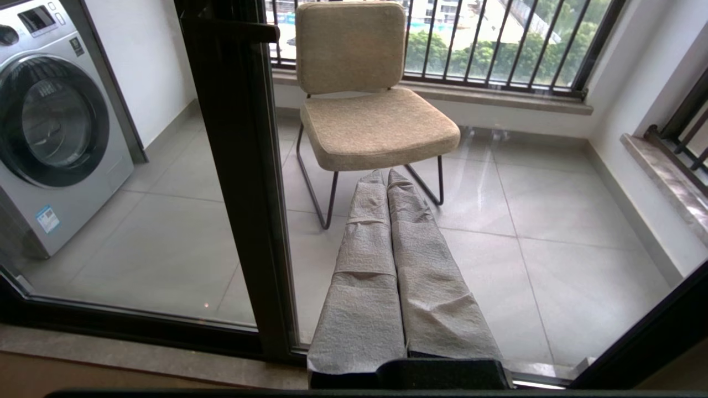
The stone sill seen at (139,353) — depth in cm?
115
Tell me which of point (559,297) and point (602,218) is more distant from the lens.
point (602,218)
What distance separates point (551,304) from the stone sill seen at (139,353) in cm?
146
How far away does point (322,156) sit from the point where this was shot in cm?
136
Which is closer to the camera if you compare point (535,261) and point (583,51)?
point (535,261)
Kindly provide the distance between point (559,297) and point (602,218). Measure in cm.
57
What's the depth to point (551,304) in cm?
136
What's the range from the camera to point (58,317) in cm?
119
